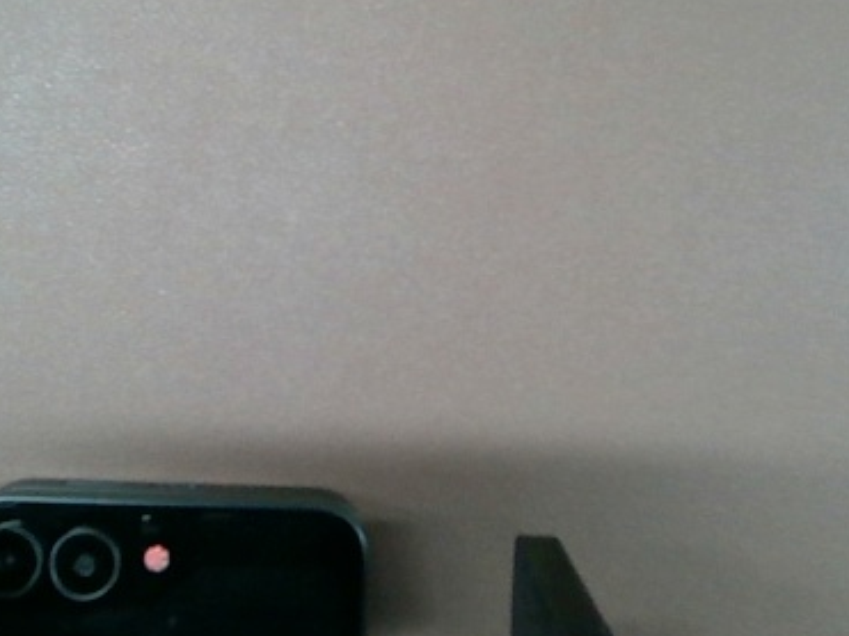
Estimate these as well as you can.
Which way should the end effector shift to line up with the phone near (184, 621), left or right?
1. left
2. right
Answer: 1
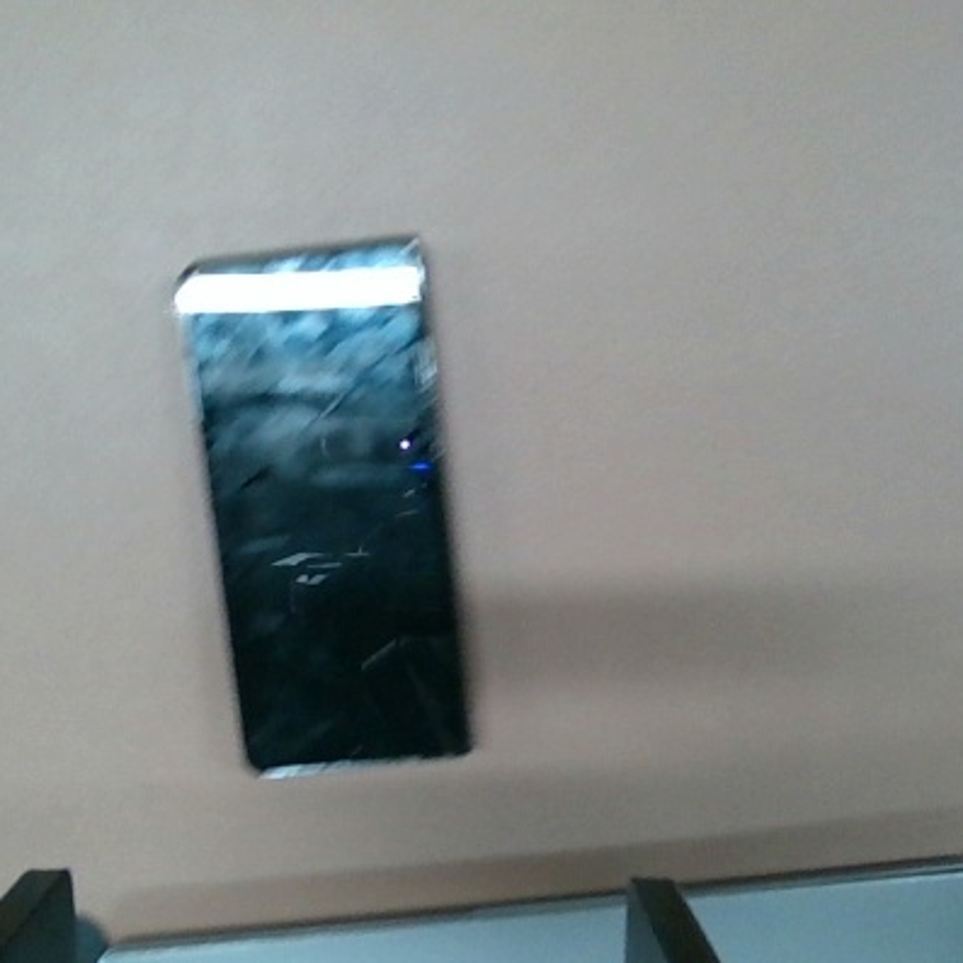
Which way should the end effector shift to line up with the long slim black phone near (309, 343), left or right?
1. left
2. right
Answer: 1
